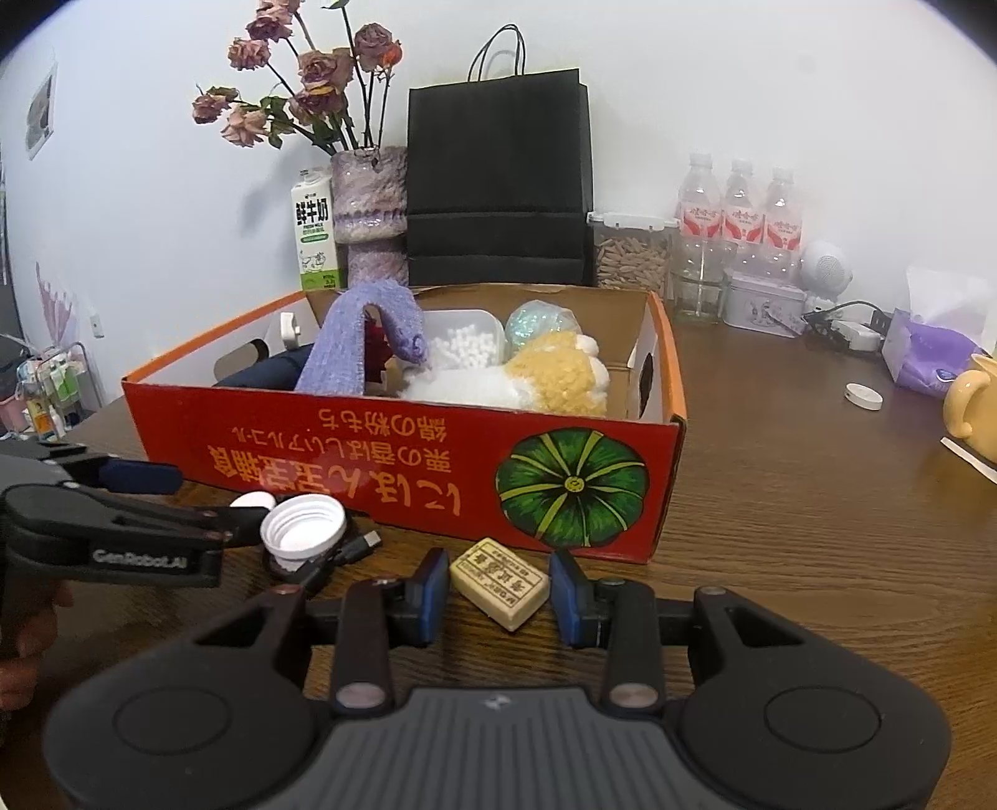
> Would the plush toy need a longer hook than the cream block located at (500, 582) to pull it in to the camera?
yes
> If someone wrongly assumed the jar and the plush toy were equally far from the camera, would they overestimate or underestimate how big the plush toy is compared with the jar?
overestimate
